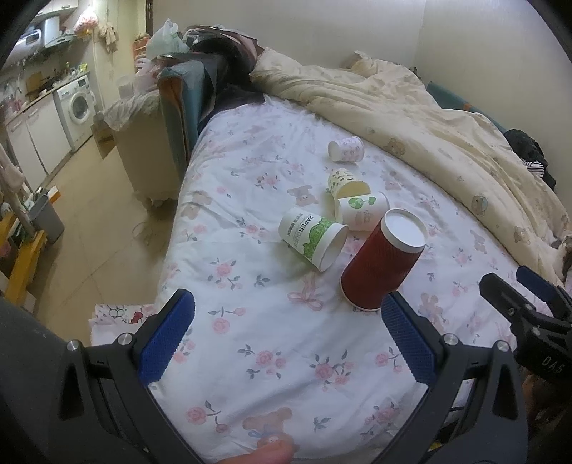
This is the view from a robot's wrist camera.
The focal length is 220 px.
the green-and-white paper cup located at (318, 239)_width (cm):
6
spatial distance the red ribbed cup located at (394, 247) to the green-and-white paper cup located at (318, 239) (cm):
10
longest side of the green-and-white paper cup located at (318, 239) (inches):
4
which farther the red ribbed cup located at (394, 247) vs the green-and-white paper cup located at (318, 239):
green-and-white paper cup
